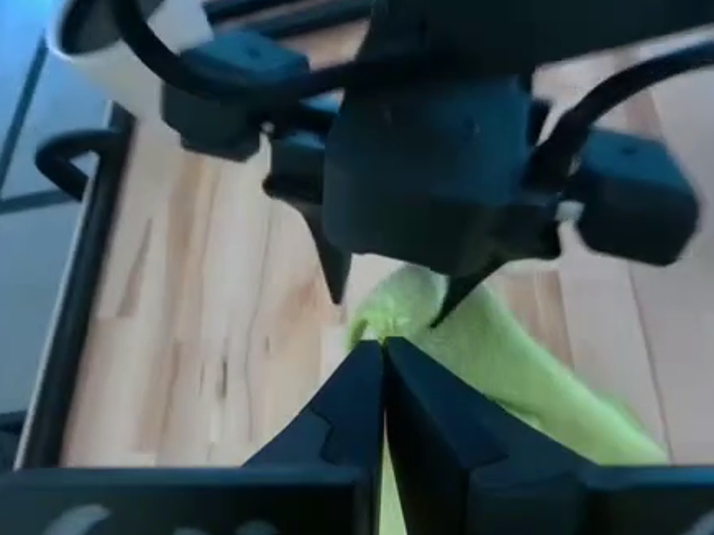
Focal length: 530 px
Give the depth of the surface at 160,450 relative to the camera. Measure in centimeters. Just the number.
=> 40
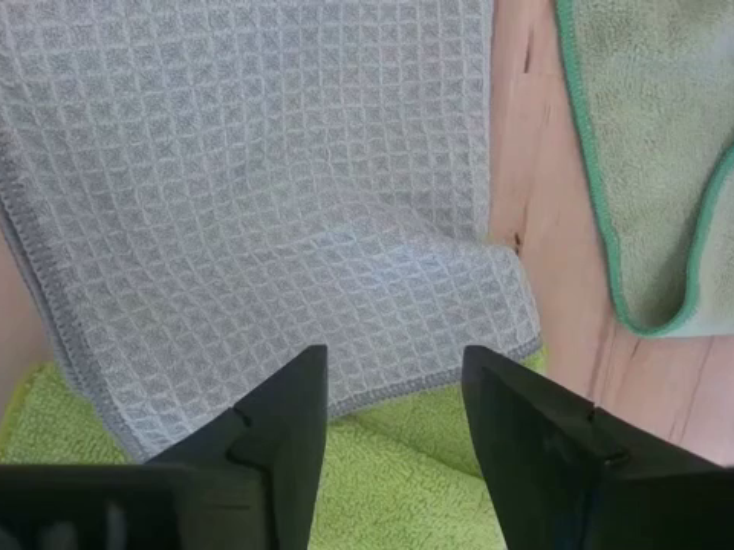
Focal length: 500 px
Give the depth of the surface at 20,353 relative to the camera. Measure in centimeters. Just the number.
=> 17
